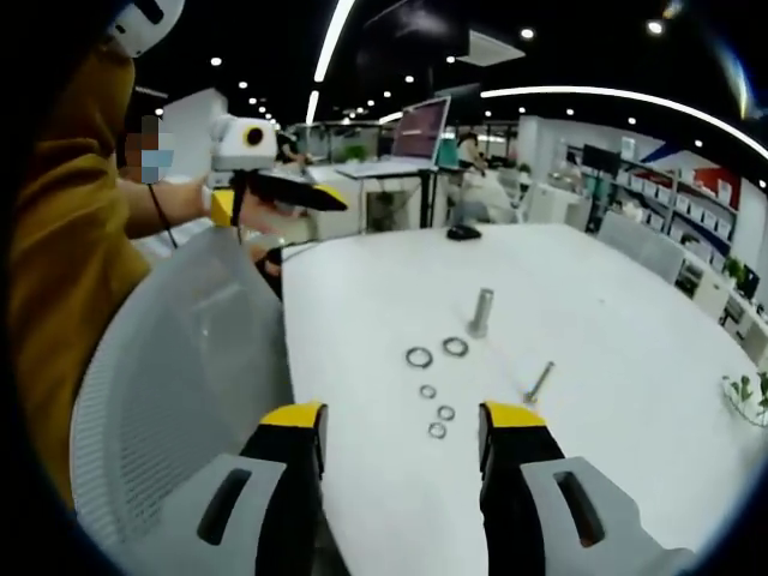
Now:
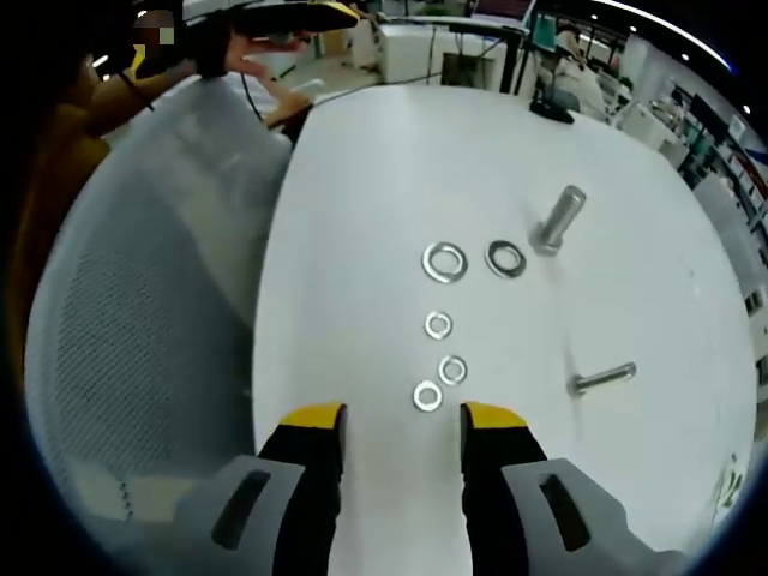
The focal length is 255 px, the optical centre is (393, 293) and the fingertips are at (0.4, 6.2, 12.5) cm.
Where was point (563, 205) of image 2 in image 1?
[481, 303]
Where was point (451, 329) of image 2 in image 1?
[435, 392]
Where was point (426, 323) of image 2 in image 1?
[419, 393]
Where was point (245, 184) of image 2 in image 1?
[259, 321]
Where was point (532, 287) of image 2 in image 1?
[476, 358]
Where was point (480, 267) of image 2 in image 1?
[440, 355]
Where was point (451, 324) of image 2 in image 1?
[434, 390]
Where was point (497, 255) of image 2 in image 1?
[448, 346]
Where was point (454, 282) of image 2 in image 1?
[427, 368]
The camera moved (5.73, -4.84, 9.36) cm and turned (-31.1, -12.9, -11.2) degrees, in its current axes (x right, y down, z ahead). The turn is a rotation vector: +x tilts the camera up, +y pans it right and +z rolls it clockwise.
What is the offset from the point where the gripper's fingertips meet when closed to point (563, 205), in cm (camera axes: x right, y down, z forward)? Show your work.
Match in image 1: (481, 303)
Lens distortion: too large to triangulate
Estimated depth ~ 15.2 cm
Right of the camera ~ 12.7 cm
Down from the camera ~ -6.6 cm
Offset = (right, down, depth) - fingertips = (12.7, -6.6, 15.2) - (0.4, 6.2, 12.5) = (12.3, -12.8, 2.7) cm
Would the fingertips close on that exact spot? no
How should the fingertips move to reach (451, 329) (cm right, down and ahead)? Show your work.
Match in image 1: (435, 392)
Lens distortion: too large to triangulate
Estimated depth ~ 16.7 cm
Right of the camera = (x - centre x) * depth / focal length = (451 - 393) * 16.7 / 255 = 3.8 cm
Down from the camera = (y - centre y) * depth / focal length = (329 - 293) * 16.7 / 255 = 2.4 cm
Offset = (right, down, depth) - fingertips = (3.8, 2.4, 16.7) - (0.4, 6.2, 12.5) = (3.4, -3.8, 4.2) cm
Would the fingertips close on that exact spot? no
